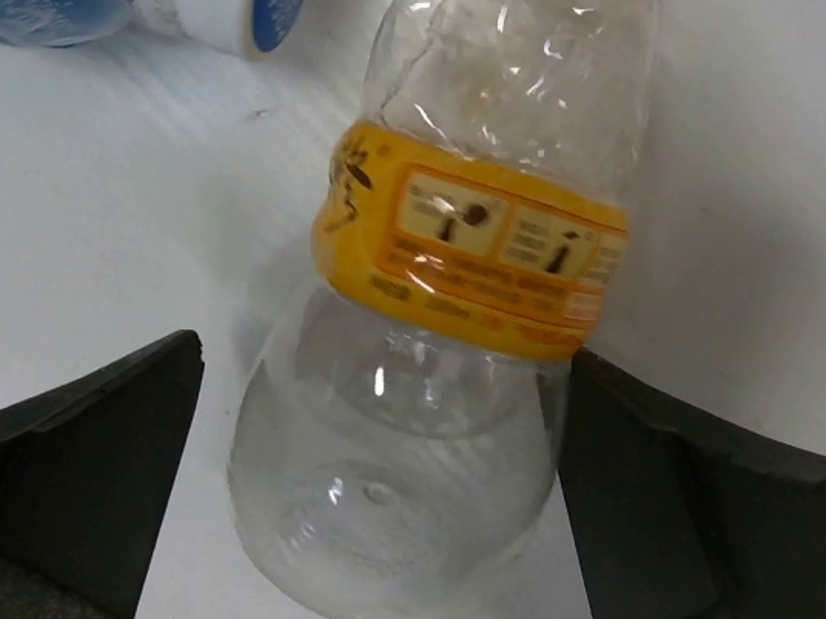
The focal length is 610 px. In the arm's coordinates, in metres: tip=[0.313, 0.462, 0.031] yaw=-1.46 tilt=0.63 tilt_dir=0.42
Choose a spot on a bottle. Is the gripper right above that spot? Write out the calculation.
Bottle: pixel (393, 470)
Going straight down, the gripper lands at: (367, 347)
Error right in the image: about 0.014 m
Error up in the image: about -0.009 m
Image right, in the arm's axes = (cos(yaw), sin(yaw)) = (cos(-1.46), sin(-1.46)) = (0.111, -0.994)
Image up, in the arm's axes = (-sin(yaw), cos(yaw)) = (0.994, 0.111)
Move = error right * image right + error up * image up = 0.014 * (0.111, -0.994) + (-0.009) * (0.994, 0.111) = (-0.007, -0.015) m
Goal = tip + move = (0.313, 0.462) + (-0.007, -0.015) = (0.306, 0.447) m
Distance to move = sqrt((-0.007)^2 + (-0.015)^2) = 0.017 m
Lined up (within 0.02 m)? 0.017 < 0.02, so yes
